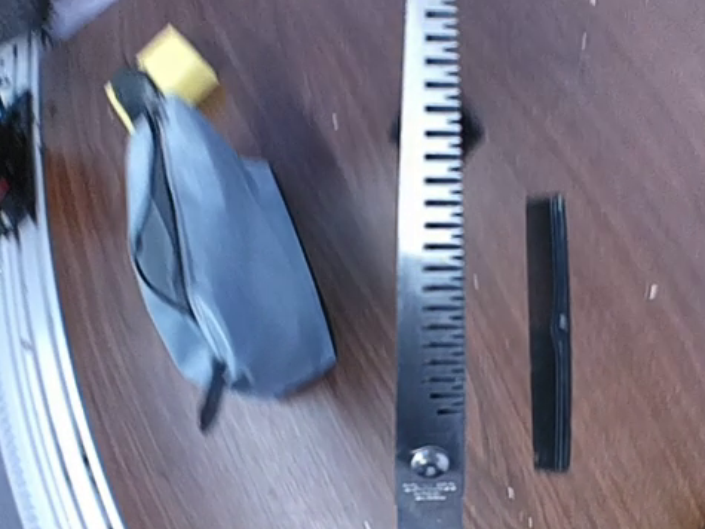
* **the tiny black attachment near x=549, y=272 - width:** 2.5 centimetres.
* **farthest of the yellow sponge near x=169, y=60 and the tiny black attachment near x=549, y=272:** The yellow sponge.
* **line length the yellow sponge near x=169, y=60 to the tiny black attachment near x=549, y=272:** 35.6 centimetres.
